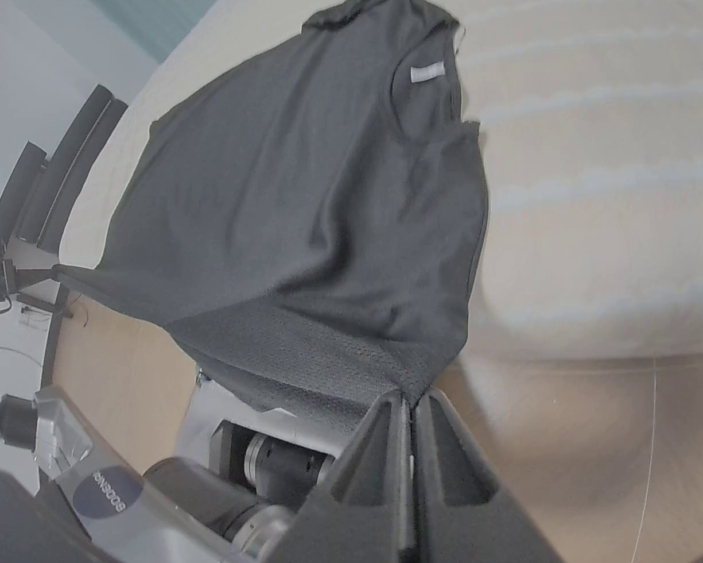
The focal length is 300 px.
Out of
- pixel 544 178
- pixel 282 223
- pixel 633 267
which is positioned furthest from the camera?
pixel 282 223

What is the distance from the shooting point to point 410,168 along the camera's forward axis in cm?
20.0

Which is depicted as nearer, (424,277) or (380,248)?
(424,277)

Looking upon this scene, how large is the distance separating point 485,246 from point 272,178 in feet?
0.664

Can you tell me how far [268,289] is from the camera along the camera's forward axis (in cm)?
21.8

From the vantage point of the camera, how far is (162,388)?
0.992 m

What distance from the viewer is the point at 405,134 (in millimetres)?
211

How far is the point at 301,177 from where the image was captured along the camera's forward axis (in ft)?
0.825

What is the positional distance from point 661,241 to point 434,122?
177mm

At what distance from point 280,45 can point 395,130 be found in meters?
0.323

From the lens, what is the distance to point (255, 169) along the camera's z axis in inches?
11.55

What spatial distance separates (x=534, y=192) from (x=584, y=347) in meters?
0.108

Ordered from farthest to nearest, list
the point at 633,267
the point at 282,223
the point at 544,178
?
the point at 282,223
the point at 544,178
the point at 633,267

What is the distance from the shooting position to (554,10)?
0.576 feet

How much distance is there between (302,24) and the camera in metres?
0.343

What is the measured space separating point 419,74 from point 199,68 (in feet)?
1.987

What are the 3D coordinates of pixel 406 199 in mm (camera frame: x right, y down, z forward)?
(36, -54, 192)

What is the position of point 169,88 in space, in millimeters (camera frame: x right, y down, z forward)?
(-496, -472, 623)

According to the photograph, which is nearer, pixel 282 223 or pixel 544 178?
pixel 544 178

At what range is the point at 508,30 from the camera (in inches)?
7.70

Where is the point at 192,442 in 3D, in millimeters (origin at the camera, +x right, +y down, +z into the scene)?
(-283, 282, 476)

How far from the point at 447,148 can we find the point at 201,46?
2.898 ft

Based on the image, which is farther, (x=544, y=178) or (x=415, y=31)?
(x=415, y=31)
